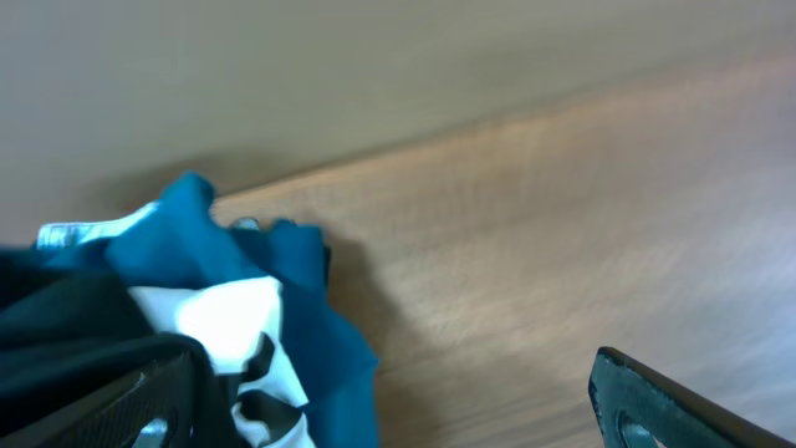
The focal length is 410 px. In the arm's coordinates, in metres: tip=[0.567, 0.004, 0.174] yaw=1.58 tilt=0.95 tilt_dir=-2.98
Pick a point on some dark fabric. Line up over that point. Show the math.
Dark fabric: at (175, 253)
Going straight down, the gripper lands at: (457, 408)
Offset right in the picture ≈ -0.137 m
Offset up in the picture ≈ 0.071 m
Picture right, in the arm's axes = (cos(yaw), sin(yaw)) = (cos(1.58), sin(1.58)) = (-0.009, 1.000)
Picture up, in the arm's axes = (-sin(yaw), cos(yaw)) = (-1.000, -0.009)
Move = offset right · picture right + offset up · picture up = -0.137 · (-0.009, 1.000) + 0.071 · (-1.000, -0.009) = (-0.070, -0.138) m
Goal = tip + move = (0.567, 0.004) + (-0.070, -0.138) = (0.497, -0.134) m
Length of the move = √((-0.070)² + (-0.138)²) = 0.155 m
Already lined up (within 0.02 m)? 0.155 ≥ 0.02, so no
